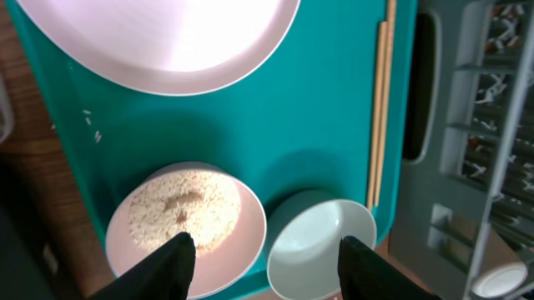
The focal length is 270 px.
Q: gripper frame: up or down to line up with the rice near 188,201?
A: Down.
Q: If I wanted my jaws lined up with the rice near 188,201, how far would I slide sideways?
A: Left by 67 mm.
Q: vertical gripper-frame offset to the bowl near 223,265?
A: Down by 127 mm.
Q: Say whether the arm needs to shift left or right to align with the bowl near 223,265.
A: Left.
